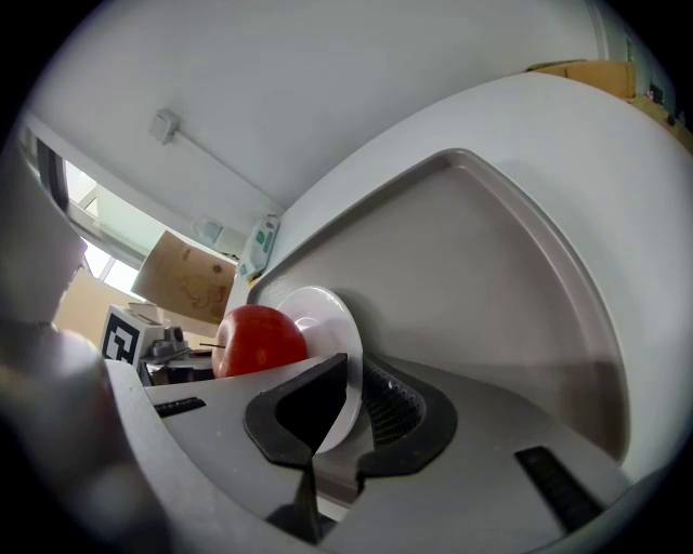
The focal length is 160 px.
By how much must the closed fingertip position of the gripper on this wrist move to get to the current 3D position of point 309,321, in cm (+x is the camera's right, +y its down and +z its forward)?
(-3.5, -0.9, 4.3)

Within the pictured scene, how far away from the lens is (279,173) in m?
0.44

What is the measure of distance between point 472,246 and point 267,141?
1.774ft

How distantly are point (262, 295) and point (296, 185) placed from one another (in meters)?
0.39

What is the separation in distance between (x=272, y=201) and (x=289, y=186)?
8.7 centimetres

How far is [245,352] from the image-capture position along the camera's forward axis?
4.02 inches

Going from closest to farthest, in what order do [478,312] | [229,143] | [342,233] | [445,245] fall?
[478,312] → [445,245] → [342,233] → [229,143]

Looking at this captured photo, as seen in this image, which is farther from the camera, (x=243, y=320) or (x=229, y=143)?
(x=229, y=143)

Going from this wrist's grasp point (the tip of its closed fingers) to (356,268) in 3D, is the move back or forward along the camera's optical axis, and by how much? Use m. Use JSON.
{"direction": "forward", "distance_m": 0.041}

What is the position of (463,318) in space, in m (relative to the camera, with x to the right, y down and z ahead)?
(0.062, 0.024, 0.080)

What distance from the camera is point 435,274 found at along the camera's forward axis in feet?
0.33

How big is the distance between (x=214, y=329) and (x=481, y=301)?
0.91 metres

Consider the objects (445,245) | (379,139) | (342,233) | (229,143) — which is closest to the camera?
(445,245)

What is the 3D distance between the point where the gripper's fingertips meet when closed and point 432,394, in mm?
65

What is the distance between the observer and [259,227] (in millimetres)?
374

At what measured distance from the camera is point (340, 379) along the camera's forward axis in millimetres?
92

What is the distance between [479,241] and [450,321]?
0.179 feet

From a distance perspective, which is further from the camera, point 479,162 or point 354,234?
point 354,234

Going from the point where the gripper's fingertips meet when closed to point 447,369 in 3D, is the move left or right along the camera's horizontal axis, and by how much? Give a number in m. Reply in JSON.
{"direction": "right", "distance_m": 0.060}

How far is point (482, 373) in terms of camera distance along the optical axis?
6.3 cm

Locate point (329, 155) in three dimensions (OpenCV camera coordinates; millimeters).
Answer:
(-69, -353, 416)

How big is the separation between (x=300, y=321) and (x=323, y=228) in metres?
0.11

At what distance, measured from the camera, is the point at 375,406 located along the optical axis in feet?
0.28

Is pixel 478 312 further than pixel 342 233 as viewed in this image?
No

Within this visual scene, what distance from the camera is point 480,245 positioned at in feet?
0.29

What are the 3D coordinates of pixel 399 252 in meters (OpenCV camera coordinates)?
(0.036, -0.018, 0.126)

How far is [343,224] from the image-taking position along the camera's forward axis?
17.9cm
